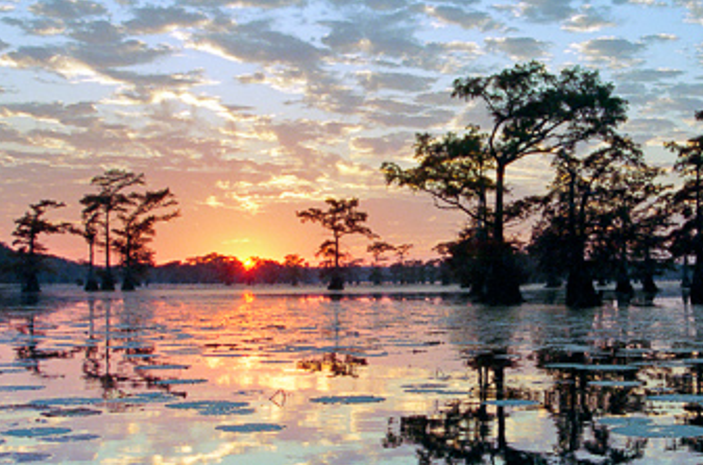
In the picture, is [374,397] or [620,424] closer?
[620,424]

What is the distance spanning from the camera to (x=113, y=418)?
581 centimetres

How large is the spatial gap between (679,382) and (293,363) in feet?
15.3

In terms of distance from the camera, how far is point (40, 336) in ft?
51.0

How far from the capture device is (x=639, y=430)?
183 inches

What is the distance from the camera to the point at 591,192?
1363 inches

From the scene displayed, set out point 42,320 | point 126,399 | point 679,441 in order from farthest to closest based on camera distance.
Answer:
1. point 42,320
2. point 126,399
3. point 679,441

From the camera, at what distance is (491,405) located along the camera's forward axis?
5.82 meters

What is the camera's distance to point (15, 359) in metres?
10.9

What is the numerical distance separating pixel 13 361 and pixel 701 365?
841cm

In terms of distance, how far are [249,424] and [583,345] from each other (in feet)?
25.2

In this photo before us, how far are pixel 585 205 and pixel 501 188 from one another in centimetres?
722

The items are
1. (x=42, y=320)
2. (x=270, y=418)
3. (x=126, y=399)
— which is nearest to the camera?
(x=270, y=418)

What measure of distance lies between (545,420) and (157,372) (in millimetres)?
5124

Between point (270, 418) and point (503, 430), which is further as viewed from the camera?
point (270, 418)

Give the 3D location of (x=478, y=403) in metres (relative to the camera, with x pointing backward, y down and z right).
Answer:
(-5.97, 1.34, 1.00)

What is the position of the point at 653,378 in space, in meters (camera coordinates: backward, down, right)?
(-7.46, 1.48, 3.05)

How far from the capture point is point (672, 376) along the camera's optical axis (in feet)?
24.9

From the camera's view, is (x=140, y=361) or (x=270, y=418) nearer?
(x=270, y=418)

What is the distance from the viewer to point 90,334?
16206 mm

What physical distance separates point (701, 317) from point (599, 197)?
1445 cm

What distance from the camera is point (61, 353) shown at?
38.4 feet

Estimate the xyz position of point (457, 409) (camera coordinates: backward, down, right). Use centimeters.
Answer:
(-572, 132, 80)
